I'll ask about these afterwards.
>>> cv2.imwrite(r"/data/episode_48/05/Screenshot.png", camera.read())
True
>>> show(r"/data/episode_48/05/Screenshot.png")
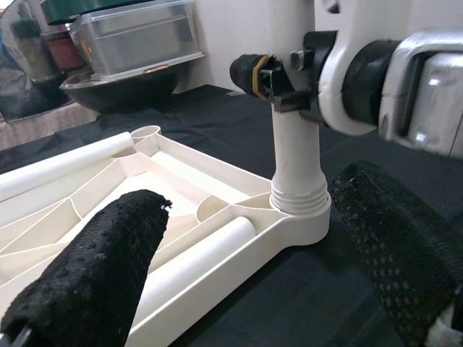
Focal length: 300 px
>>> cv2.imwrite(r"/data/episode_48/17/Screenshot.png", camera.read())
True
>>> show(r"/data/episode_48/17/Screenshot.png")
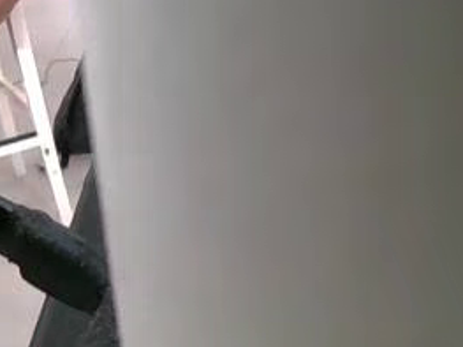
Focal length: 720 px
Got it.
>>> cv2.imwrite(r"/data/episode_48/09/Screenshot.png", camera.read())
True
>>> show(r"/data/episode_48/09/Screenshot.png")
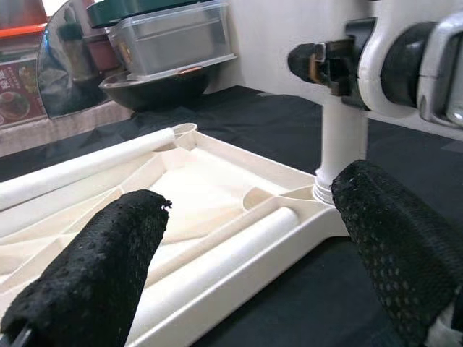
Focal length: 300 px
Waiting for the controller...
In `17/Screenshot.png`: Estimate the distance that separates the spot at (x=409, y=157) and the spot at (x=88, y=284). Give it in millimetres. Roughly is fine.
roughly 199mm

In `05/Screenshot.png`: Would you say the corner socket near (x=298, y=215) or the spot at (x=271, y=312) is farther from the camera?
The farther one is the corner socket near (x=298, y=215).

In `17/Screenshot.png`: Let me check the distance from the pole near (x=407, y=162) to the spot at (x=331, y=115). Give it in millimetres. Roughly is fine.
Looks like 6mm.

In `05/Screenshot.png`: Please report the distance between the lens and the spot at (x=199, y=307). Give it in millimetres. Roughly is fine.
Roughly 205mm.

